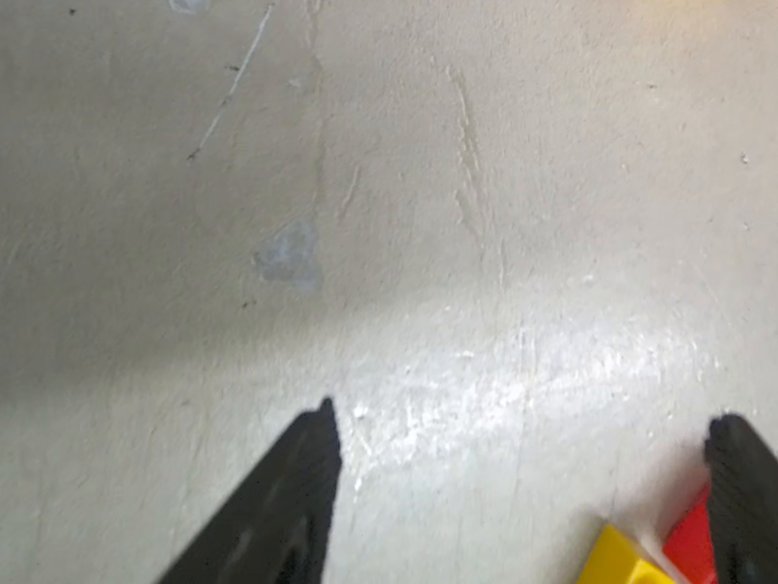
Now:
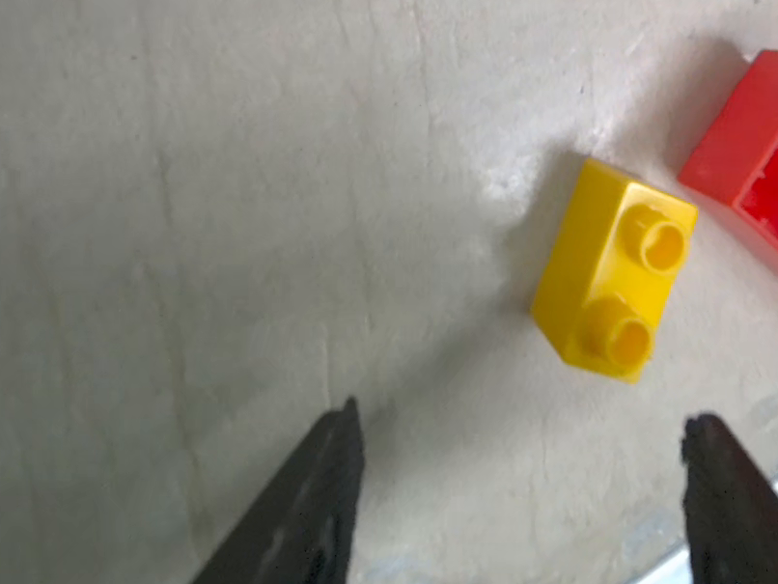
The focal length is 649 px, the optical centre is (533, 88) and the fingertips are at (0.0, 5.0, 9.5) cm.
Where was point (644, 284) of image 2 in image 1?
out of view
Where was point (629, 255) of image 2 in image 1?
out of view
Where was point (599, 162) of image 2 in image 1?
[615, 527]
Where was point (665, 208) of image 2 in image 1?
[659, 583]
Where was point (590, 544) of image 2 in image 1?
out of view
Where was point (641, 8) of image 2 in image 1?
[655, 422]
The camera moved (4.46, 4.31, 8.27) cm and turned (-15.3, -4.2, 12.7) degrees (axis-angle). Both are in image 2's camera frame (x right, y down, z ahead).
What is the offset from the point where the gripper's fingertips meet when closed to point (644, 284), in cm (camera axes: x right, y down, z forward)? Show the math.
Match in image 1: out of view, so can't triangulate
Depth by eye ≈ 11.4 cm
Right of the camera ≈ 1.9 cm
Down from the camera ≈ 3.2 cm
Offset = (right, down, depth) − fingertips = (1.9, 3.2, 11.4) − (0.0, 5.0, 9.5) = (1.9, -1.8, 1.9) cm
Between the fingers? no
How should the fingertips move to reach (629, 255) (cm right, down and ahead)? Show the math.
Match in image 1: out of view, so can't triangulate
Depth by eye ≈ 11.2 cm
Right of the camera ≈ 1.7 cm
Down from the camera ≈ 2.7 cm
Offset = (right, down, depth) − fingertips = (1.7, 2.7, 11.2) − (0.0, 5.0, 9.5) = (1.7, -2.3, 1.7) cm
Between the fingers? no
